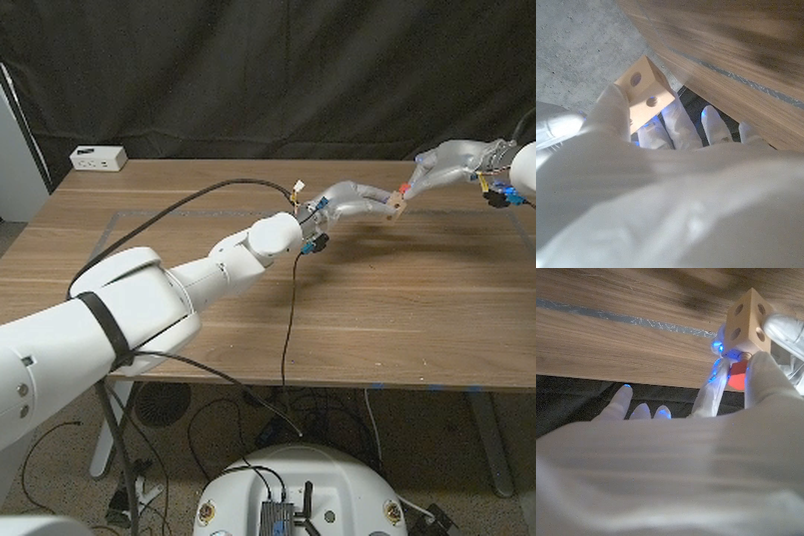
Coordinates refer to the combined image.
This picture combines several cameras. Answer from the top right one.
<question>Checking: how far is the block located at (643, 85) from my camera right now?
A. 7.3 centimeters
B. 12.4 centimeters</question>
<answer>B</answer>
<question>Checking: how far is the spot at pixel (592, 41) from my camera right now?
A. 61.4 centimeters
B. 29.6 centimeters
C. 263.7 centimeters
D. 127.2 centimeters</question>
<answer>A</answer>
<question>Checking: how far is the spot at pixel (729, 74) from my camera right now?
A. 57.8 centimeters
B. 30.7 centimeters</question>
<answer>B</answer>
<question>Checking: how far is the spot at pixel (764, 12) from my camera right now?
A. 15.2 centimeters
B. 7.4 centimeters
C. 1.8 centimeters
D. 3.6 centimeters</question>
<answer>A</answer>
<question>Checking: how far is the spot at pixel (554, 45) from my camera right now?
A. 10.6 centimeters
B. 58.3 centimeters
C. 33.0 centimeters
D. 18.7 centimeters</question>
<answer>B</answer>
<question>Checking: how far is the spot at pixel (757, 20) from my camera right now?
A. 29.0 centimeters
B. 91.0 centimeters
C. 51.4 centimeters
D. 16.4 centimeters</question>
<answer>D</answer>
